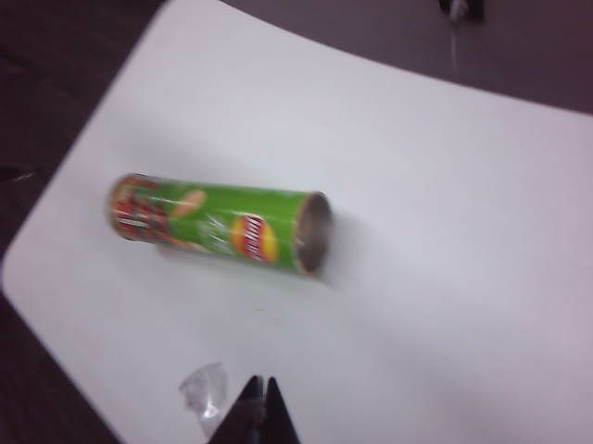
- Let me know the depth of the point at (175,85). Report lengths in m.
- ~0.517m
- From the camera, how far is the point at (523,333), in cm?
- ~30.0cm
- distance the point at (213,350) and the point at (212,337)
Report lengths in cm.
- ~1.2cm
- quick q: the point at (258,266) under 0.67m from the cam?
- Yes
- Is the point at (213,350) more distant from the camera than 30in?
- No
